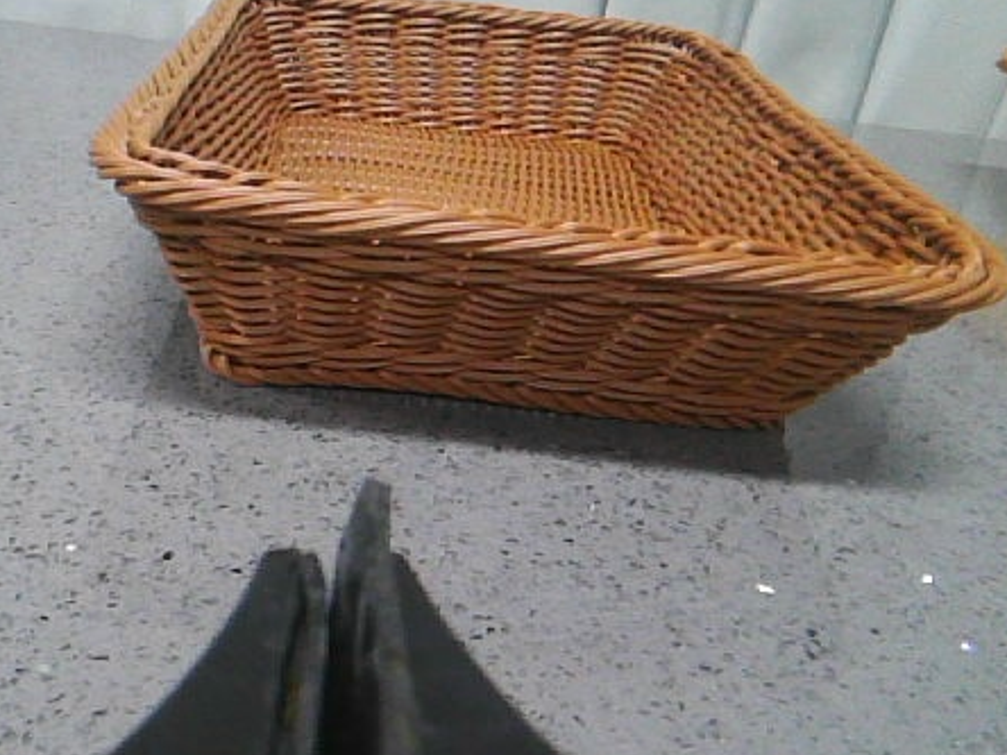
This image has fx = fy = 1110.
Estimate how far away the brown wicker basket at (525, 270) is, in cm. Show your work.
Real size: about 23.3 cm
Edges: (96, 168), (997, 252)
Size in the image = sqrt((997 - 96)^2 + (252 - 168)^2) = 905 px
Depth = focal length * real size / size in the image = 1110 * 23.3 / 905 = 28.6 cm
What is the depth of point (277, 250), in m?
0.276
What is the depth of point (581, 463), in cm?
30.2
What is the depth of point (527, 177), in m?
0.505
